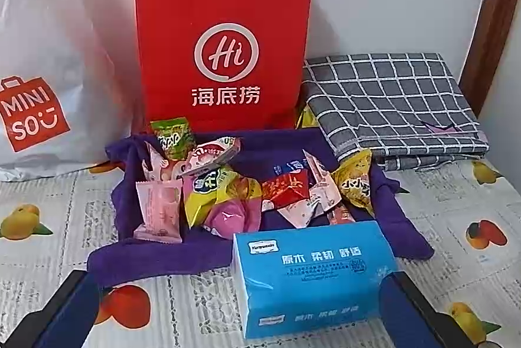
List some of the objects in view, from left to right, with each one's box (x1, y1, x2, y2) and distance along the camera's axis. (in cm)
purple cloth: [87, 128, 434, 286], 35.0 cm
pink snack package: [133, 179, 182, 243], 39.9 cm
pink snack package: [142, 143, 185, 181], 41.8 cm
green snack bag: [150, 117, 195, 160], 46.9 cm
pink snack package: [178, 137, 240, 176], 40.5 cm
yellow snack bag: [183, 167, 224, 228], 39.6 cm
pink snack package: [203, 198, 262, 240], 39.4 cm
yellow snack bag: [216, 167, 262, 203], 40.1 cm
blue tissue box: [232, 221, 398, 340], 30.5 cm
red snack package: [262, 169, 309, 209], 43.5 cm
yellow snack bag: [295, 105, 319, 128], 56.6 cm
gray checkered cloth: [303, 53, 489, 170], 58.5 cm
red snack package: [327, 203, 356, 224], 42.9 cm
yellow snack bag: [331, 149, 375, 217], 43.2 cm

